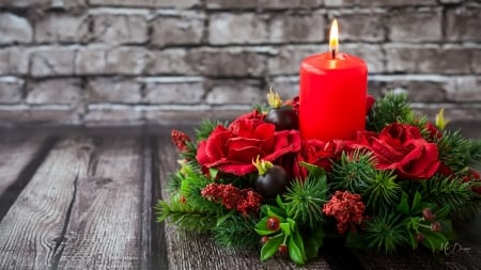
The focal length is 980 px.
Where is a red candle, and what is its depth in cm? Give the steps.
Position in the image: (332, 94)
Endpoints: (328, 140), (336, 21)
Size in pixels = sqrt((336 - 328)^2 + (140 - 21)^2) = 119 px
Physical size: about 12.0 cm
Depth = focal length * physical size / size in pixels = 980 * 12.0 / 119 = 98.8 cm
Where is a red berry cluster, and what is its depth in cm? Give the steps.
Position in the image: (233, 197)
Endpoints: (202, 189), (260, 205)
Size in pixels = sqrt((260 - 202)^2 + (205 - 189)^2) = 60 px
Physical size: about 5.7 cm
Depth = focal length * physical size / size in pixels = 980 * 5.7 / 60 = 93.1 cm
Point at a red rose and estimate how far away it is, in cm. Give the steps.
Position in the image: (246, 144)
Endpoints: (197, 154), (298, 135)
Size in pixels = sqrt((298 - 197)^2 + (154 - 135)^2) = 103 px
Physical size: about 10.3 cm
Depth = focal length * physical size / size in pixels = 980 * 10.3 / 103 = 98.0 cm
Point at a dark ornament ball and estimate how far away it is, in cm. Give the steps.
Position in the image: (272, 183)
Endpoints: (259, 192), (285, 172)
Size in pixels = sqrt((285 - 259)^2 + (192 - 172)^2) = 33 px
Physical size: about 3.2 cm
Depth = focal length * physical size / size in pixels = 980 * 3.2 / 33 = 95.0 cm
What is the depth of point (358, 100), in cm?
98.8
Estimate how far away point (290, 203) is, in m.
0.922
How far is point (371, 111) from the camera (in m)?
1.096
